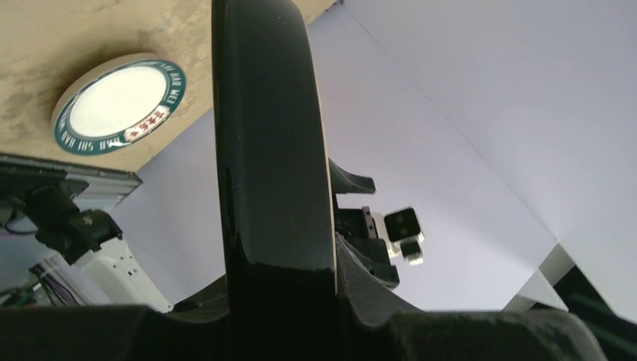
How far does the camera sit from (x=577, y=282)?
1.816m

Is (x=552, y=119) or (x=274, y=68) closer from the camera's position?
(x=274, y=68)

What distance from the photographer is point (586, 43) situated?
0.506m

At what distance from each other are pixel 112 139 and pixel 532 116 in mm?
809

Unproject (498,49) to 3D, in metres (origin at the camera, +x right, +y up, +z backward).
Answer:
(0.344, 0.259, -0.629)

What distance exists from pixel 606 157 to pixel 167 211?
38.83 inches

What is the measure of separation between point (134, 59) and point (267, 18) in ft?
1.434

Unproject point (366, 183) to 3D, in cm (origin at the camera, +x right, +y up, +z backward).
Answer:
(5.6, -0.1, -41.1)

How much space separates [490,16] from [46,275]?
3.738ft

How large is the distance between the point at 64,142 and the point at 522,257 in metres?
1.059

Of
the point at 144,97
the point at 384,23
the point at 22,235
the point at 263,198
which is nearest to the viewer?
the point at 263,198

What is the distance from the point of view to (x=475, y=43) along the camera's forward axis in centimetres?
65.8

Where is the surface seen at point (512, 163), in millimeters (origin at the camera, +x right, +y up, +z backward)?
(497, 48, -843)

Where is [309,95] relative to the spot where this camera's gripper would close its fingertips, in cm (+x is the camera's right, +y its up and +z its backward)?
(0.4, 4.6, 6.9)

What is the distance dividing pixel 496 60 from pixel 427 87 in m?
0.247

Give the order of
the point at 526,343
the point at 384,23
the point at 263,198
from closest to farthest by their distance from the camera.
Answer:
the point at 526,343 → the point at 263,198 → the point at 384,23

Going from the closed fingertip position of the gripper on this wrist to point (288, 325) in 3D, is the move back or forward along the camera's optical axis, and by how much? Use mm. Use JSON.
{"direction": "back", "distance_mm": 87}

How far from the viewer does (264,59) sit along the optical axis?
0.075 metres

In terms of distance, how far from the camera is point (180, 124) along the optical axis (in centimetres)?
76.6

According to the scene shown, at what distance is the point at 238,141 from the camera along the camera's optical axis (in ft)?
0.218

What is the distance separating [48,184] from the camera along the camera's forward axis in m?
0.542

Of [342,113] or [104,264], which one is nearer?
[104,264]

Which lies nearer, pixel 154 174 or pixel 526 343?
pixel 526 343

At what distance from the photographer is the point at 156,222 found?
84.0cm

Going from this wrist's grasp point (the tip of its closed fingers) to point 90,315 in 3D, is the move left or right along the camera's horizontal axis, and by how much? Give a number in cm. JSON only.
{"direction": "left", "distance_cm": 1.6}

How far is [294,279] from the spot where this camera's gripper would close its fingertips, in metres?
0.085

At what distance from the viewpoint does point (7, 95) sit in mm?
376
